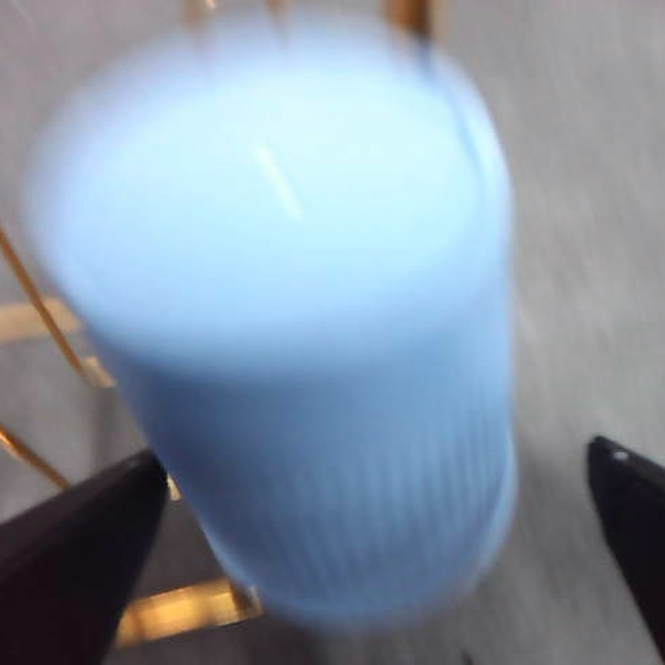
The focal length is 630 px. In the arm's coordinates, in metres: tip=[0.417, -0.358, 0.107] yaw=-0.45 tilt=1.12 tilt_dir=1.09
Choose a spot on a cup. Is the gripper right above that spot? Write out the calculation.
Cup: at (302, 319)
Spot straight below the gripper: (380, 460)
Error right in the image ≈ -0.013 m
Error up in the image ≈ -0.016 m (measured parallel to the ground, though from here the point appears above the landing spot)
Image right, in the arm's axes = (cos(yaw), sin(yaw)) = (cos(-0.45), sin(-0.45)) = (0.900, -0.435)
Image up, in the arm's axes = (-sin(yaw), cos(yaw)) = (0.435, 0.900)
Move = error right × image right + error up × image up = -0.013 × (0.900, -0.435) + (-0.016) × (0.435, 0.900) = (-0.019, -0.009) m
New position = tip + move = (0.417, -0.358) + (-0.019, -0.009) = (0.398, -0.367) m
Length of the move = √((-0.019)² + (-0.009)²) = 0.021 m
Lined up (within 0.02 m)? 0.021 ≥ 0.02, so no
